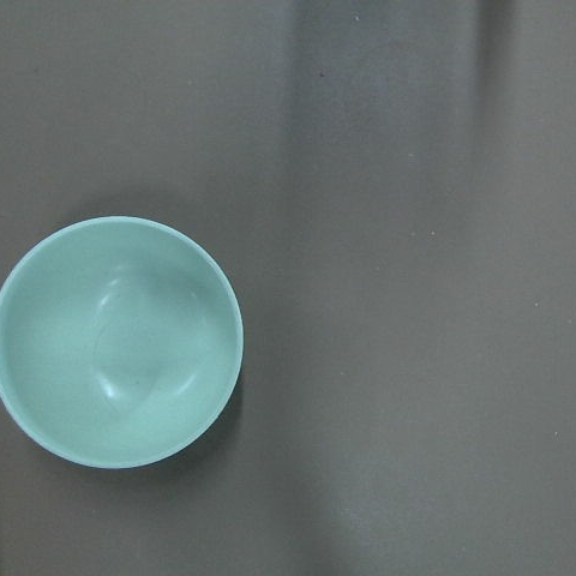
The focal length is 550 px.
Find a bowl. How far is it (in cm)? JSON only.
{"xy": [117, 336], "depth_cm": 34.6}
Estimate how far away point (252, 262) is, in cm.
35.7
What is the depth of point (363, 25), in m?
0.364
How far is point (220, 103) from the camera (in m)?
0.358
